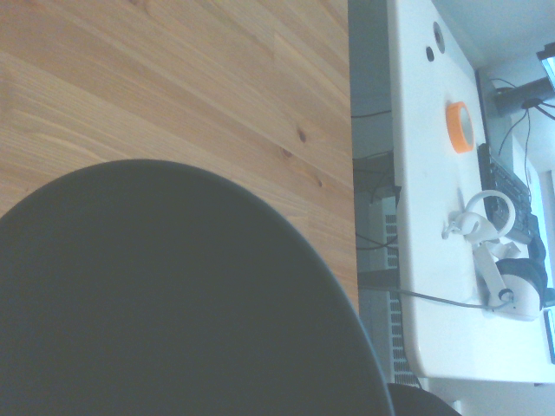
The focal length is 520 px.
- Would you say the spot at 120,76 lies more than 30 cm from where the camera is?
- Yep
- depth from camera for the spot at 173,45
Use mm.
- Looks like 445 mm.
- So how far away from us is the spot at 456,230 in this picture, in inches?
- The camera is 38.9 in from the spot at 456,230.
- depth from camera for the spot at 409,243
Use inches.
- 31.7 in from the camera.
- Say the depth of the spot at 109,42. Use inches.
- Roughly 15.3 in.
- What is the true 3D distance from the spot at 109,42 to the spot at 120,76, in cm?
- Best guess: 2.6 cm.
